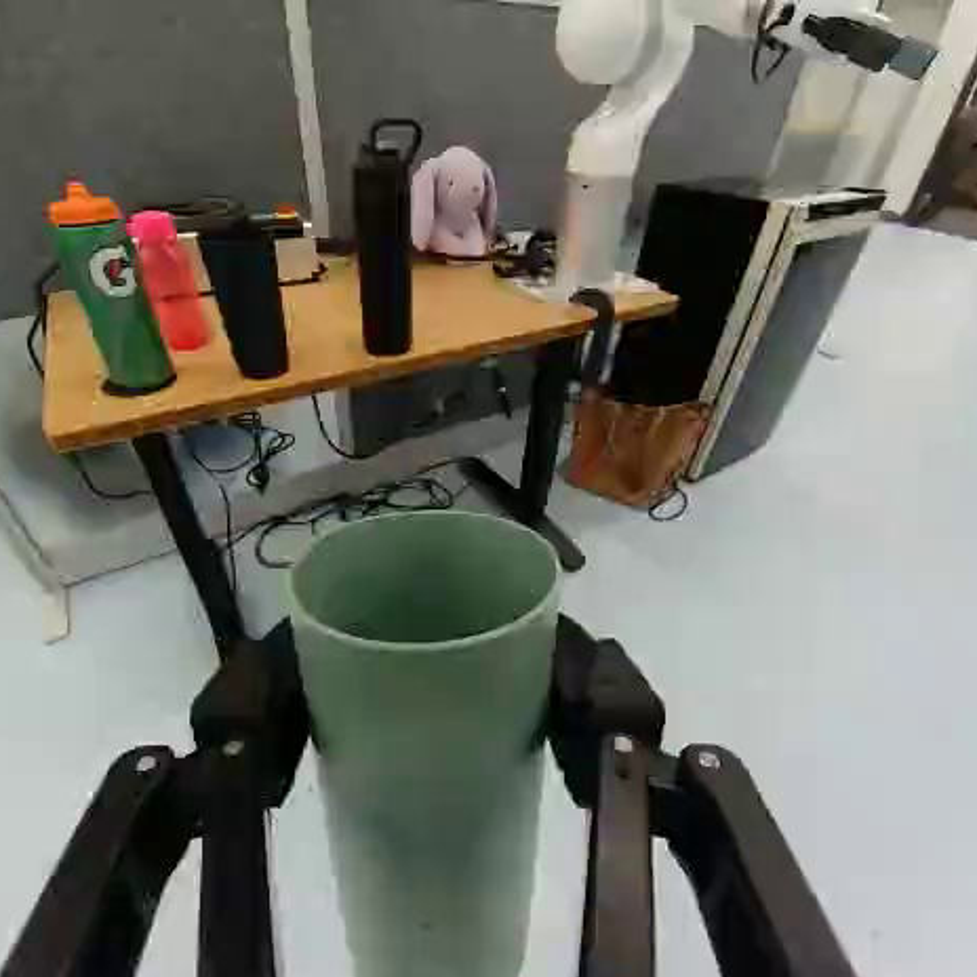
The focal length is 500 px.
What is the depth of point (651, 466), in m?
1.53
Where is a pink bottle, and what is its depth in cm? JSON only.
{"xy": [171, 285], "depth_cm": 70.1}
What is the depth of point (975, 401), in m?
2.20
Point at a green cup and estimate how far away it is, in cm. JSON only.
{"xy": [432, 809], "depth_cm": 12.2}
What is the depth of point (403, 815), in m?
0.12
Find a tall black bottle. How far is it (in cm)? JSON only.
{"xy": [384, 249], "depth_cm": 67.2}
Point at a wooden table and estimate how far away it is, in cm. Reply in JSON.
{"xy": [485, 318], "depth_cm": 86.3}
